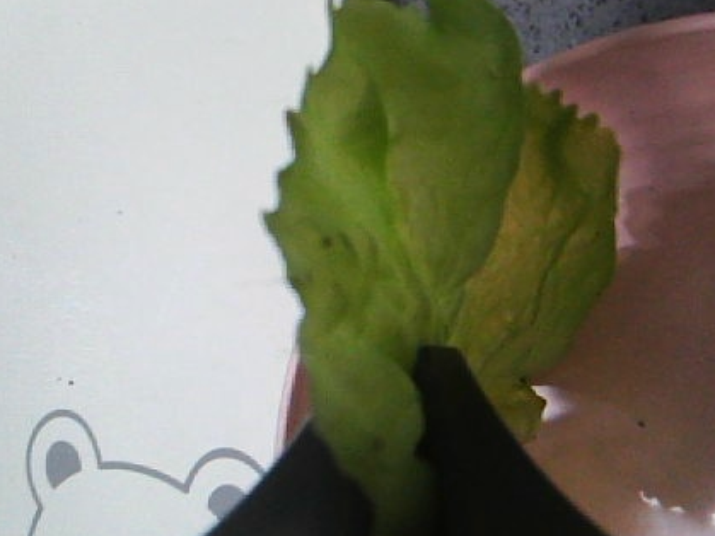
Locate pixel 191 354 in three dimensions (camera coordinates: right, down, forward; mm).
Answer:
(-48, 25, 251)

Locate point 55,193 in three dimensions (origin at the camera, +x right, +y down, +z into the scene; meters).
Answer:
(-0.098, -0.025, 0.282)

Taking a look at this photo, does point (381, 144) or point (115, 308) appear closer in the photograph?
point (381, 144)

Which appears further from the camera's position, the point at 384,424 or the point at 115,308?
the point at 115,308

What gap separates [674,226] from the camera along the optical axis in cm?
17.4

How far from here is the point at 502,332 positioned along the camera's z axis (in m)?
0.142

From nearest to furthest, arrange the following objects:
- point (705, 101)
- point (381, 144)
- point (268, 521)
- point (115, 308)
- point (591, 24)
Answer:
point (268, 521)
point (381, 144)
point (705, 101)
point (591, 24)
point (115, 308)

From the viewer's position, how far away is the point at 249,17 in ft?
0.775

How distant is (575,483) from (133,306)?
5.62 inches

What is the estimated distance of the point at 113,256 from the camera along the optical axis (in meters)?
0.268

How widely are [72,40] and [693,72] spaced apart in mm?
200

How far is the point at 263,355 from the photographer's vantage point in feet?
0.778

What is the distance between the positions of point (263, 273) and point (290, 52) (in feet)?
0.202

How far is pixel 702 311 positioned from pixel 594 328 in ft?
0.073

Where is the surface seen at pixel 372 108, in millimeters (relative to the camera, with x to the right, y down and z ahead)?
(2, -18, 95)

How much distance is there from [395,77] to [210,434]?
0.175 m

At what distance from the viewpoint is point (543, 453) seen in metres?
0.190

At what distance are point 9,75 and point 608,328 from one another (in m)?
0.221

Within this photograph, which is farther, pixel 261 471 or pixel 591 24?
pixel 261 471

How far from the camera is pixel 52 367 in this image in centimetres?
28.3

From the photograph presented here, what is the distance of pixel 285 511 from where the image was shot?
7.9 centimetres

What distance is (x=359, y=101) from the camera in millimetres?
94

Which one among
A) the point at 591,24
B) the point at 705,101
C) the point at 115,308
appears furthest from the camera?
the point at 115,308
